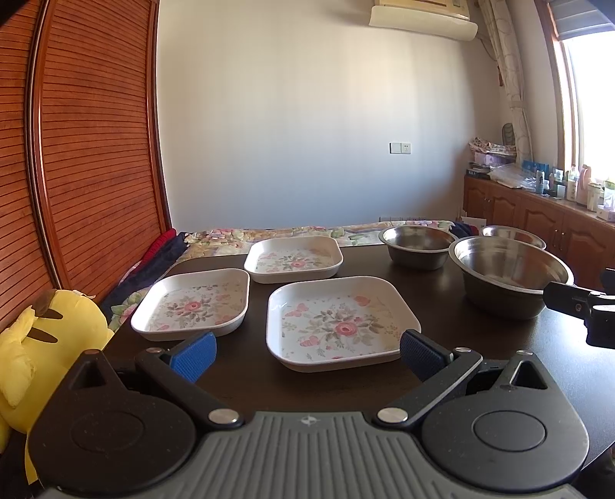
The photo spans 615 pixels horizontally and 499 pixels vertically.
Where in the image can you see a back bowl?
[513, 234]

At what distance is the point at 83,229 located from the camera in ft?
2.293

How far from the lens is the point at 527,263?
0.326 metres

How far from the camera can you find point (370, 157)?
204.1cm

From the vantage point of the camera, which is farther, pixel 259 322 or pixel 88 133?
pixel 88 133

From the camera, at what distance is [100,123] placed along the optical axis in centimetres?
71.5

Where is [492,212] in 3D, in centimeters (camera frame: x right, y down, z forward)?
(131.8, -40.0, 174.1)

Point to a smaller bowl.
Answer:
[417, 246]

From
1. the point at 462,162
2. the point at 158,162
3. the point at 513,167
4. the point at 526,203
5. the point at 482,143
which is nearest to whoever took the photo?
the point at 158,162

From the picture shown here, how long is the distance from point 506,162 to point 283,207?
5.925 feet

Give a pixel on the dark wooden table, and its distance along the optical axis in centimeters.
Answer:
(238, 369), 25.5 centimeters

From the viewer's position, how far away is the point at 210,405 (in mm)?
65

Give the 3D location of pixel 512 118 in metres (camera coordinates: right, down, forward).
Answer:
(1.540, -1.137, 1.549)

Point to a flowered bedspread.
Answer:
(292, 233)

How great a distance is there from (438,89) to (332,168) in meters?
1.124

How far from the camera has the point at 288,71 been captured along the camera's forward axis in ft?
5.833

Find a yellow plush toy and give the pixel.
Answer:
(46,338)

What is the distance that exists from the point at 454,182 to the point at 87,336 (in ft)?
8.179

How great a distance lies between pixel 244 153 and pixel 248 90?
508 mm

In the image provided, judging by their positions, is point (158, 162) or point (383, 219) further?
point (383, 219)

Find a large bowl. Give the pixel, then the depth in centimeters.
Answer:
(511, 276), 34.3 centimeters

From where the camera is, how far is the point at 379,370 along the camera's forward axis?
9.66 inches

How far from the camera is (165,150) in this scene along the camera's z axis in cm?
199.0
